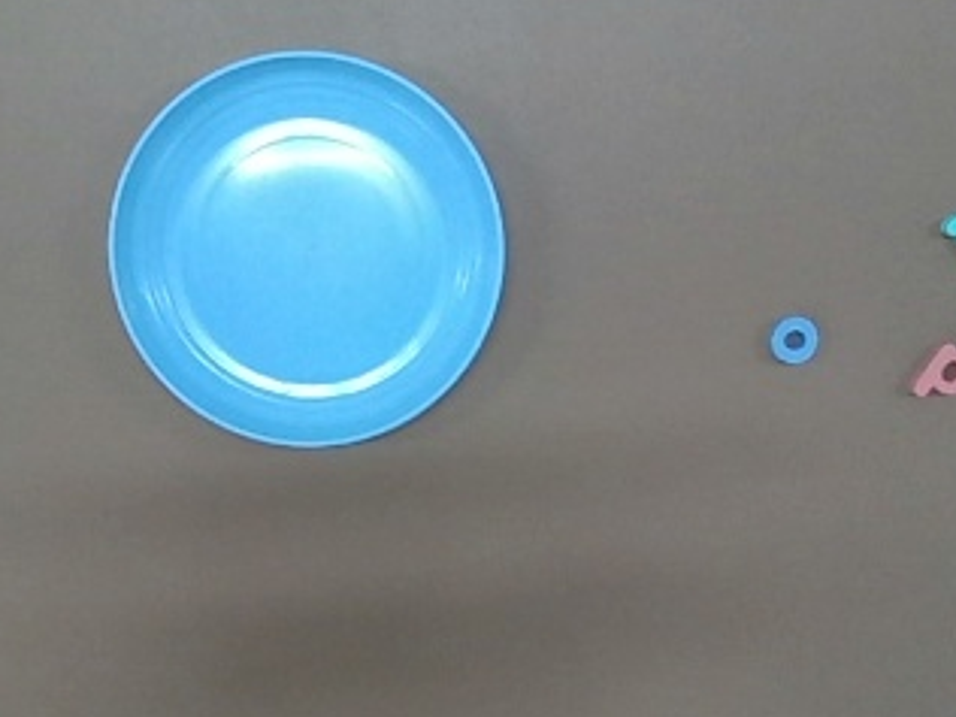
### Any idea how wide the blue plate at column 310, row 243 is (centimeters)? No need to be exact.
20cm

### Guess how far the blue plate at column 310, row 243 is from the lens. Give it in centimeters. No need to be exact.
60cm

